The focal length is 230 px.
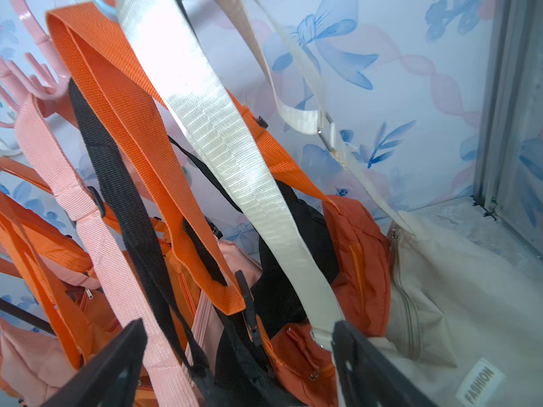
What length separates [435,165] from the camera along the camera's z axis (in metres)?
0.499

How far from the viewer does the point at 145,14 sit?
0.097 meters

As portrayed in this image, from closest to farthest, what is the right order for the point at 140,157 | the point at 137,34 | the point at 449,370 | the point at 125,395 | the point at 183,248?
the point at 125,395
the point at 137,34
the point at 140,157
the point at 183,248
the point at 449,370

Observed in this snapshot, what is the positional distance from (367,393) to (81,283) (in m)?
0.482

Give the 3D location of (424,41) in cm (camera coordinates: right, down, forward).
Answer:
(22.6, -22.7, 37.6)

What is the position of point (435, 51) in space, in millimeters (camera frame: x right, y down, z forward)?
(246, -217, 384)

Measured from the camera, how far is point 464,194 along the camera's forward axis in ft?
1.770

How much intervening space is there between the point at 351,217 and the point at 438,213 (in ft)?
1.196

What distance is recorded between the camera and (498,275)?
0.263m

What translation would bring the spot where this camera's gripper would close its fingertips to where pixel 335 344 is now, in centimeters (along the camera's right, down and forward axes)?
(3.7, 0.3, 0.2)

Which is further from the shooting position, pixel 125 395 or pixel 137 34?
pixel 137 34

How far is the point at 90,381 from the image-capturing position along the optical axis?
0.057 meters

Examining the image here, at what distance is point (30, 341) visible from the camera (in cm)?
26.8

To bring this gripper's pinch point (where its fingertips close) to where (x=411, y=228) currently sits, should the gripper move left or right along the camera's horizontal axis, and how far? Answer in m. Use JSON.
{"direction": "right", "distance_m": 0.151}

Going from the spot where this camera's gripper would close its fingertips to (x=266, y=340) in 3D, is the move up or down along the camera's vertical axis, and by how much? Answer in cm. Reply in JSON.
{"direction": "down", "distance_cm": 9.0}

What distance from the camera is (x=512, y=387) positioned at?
1.053 feet

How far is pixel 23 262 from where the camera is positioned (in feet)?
0.685

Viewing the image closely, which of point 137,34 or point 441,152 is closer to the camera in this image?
point 137,34

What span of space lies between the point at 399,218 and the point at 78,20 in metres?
0.301

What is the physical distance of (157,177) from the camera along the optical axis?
0.557ft

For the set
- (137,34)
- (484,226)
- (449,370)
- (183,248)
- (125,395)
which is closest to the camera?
(125,395)

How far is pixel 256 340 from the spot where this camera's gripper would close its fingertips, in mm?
167

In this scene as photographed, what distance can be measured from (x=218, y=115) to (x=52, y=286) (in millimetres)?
274

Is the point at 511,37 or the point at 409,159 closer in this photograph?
the point at 511,37

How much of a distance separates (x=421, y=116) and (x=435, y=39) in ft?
0.355

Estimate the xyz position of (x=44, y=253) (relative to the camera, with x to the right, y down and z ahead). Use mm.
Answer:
(-335, 69, 294)

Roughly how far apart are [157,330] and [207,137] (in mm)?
192
